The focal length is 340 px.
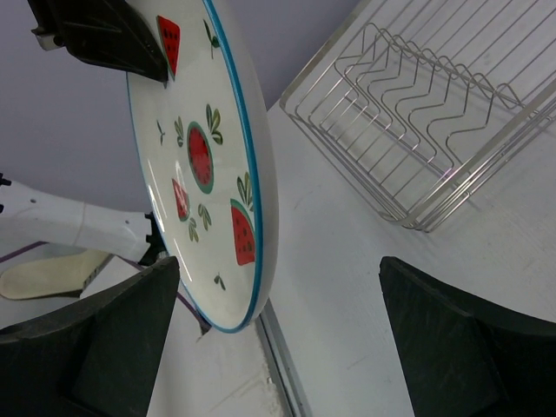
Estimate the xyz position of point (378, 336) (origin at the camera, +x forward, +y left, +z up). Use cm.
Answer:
(41.5, -11.7, -15.4)

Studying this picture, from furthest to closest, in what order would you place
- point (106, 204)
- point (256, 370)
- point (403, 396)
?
point (106, 204) → point (256, 370) → point (403, 396)

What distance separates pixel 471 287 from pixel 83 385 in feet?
1.270

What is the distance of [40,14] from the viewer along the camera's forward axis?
0.220m

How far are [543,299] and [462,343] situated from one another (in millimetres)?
328

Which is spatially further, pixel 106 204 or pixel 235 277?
pixel 106 204

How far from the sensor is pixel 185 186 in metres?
0.234

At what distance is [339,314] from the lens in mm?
459

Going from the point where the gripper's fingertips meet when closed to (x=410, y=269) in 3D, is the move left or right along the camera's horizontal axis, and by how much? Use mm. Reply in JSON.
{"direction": "right", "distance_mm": 47}

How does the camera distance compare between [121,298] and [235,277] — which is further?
[235,277]

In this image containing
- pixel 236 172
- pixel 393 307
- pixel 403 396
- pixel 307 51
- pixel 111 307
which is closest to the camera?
pixel 111 307

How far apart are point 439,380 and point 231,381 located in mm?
508

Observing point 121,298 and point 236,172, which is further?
point 236,172

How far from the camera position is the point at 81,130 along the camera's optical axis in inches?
27.12

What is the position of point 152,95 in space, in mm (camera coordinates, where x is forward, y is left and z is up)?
(232, 89, 79)

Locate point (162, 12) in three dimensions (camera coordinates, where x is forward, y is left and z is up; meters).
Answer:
(0.182, 0.064, 0.107)

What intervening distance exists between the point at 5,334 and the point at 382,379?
1.330 ft

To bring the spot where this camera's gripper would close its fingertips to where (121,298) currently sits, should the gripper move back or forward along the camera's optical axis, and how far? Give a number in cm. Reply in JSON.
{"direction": "back", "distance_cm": 5.3}

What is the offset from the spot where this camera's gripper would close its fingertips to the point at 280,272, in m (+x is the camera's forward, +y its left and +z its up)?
(0.406, 0.001, -0.076)

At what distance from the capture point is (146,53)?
20.5 cm

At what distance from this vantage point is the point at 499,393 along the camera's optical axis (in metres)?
0.066

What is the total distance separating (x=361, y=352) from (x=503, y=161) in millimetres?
283

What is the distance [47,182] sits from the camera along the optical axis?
2.405 ft

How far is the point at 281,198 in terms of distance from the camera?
61.4cm

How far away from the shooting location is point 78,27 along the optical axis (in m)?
0.219

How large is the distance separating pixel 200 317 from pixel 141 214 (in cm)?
23.2

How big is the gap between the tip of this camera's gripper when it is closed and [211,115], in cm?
8.2
